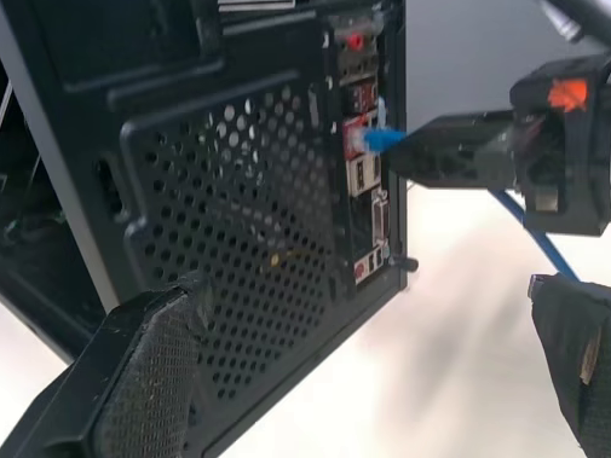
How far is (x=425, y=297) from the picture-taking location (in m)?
0.332

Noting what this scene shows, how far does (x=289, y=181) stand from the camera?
226 mm

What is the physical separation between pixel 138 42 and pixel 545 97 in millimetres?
134

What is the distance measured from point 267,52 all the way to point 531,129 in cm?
10.7

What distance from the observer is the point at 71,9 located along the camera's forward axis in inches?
5.66

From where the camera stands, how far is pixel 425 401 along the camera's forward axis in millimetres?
255

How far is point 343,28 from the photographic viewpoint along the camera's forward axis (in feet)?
0.736

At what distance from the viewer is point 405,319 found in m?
0.316

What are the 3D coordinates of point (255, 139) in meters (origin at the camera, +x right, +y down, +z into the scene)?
(-0.021, -0.038, 0.205)

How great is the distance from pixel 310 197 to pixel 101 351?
0.174 metres

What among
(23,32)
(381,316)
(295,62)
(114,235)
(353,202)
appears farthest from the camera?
(381,316)

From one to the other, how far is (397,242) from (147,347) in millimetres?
256

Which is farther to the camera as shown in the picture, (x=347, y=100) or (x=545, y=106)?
(x=347, y=100)

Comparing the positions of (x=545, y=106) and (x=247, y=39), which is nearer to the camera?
(x=545, y=106)

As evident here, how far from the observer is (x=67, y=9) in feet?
0.469

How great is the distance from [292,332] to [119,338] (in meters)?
0.188

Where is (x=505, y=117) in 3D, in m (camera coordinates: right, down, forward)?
(0.074, -0.042, 0.175)

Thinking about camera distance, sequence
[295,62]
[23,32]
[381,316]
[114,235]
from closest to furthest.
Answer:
[23,32] → [114,235] → [295,62] → [381,316]

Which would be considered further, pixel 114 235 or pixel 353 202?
pixel 353 202

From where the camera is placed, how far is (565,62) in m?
0.160

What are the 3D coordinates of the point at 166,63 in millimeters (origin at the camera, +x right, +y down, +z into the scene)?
(-48, -57, 168)

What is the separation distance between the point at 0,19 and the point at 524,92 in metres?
0.158

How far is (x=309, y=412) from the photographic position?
0.260 meters
